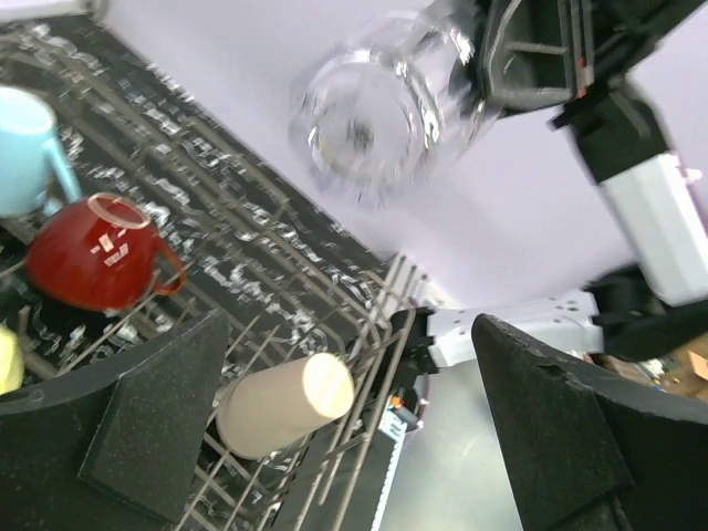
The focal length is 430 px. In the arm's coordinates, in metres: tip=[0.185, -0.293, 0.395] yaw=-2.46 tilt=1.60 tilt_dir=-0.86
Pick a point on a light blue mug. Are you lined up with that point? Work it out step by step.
Light blue mug: pixel (33, 154)
Spot straight below the gripper: (110, 529)
Offset right in the picture ≈ -0.195 m
Offset up in the picture ≈ 0.263 m
Picture right, in the arm's axes = (cos(yaw), sin(yaw)) = (cos(-2.46), sin(-2.46)) = (-0.777, -0.630)
Picture up, in the arm's axes = (-sin(yaw), cos(yaw)) = (0.630, -0.777)
Move = offset right × picture right + offset up × picture up = -0.195 × (-0.777, -0.630) + 0.263 × (0.630, -0.777) = (0.317, -0.082) m
Target = tip + move = (0.185, -0.293) + (0.317, -0.082) = (0.502, -0.375) m
Length of the move = √(0.317² + (-0.082)²) = 0.327 m
Lined up (within 0.02 m)? 0.327 ≥ 0.02, so no
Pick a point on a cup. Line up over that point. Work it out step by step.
Cup: pixel (92, 257)
Spot straight below the gripper: (110, 529)
Offset right in the picture ≈ -0.110 m
Offset up in the picture ≈ 0.186 m
Picture right, in the arm's axes = (cos(yaw), sin(yaw)) = (cos(-2.46), sin(-2.46)) = (-0.777, -0.630)
Picture up, in the arm's axes = (-sin(yaw), cos(yaw)) = (0.630, -0.777)
Move = offset right × picture right + offset up × picture up = -0.110 × (-0.777, -0.630) + 0.186 × (0.630, -0.777) = (0.203, -0.075) m
Target = tip + move = (0.185, -0.293) + (0.203, -0.075) = (0.388, -0.368) m
Length of the move = √(0.203² + (-0.075)²) = 0.216 m
Lined up to begin with (within 0.02 m)? 0.216 ≥ 0.02, so no
